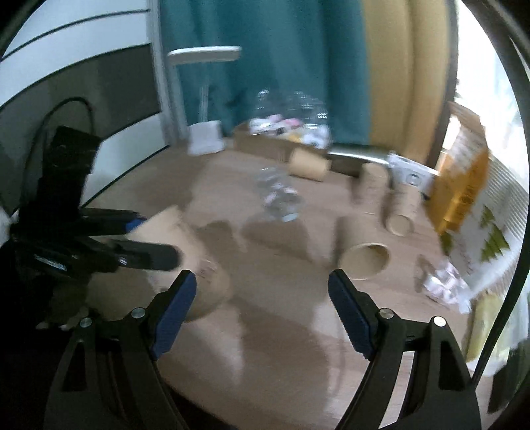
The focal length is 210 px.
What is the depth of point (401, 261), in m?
0.278
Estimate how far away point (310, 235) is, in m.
0.333
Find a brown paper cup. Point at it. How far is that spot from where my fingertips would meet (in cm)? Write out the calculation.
Where the fingertips would meet: pixel (263, 274), depth ≈ 12.9 cm
Brown paper cup: pixel (308, 164), depth ≈ 41.8 cm
Ahead = object depth − fingertip depth = 41.8 − 12.9 = 28.9 cm
Right of the fingertips ≈ 9.8 cm
Down from the fingertips ≈ -15.0 cm
Distance = √(ahead² + right² + down²) = √(28.9² + 9.8² + (-15.0)²) = 34.0 cm
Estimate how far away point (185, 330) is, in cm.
21.7
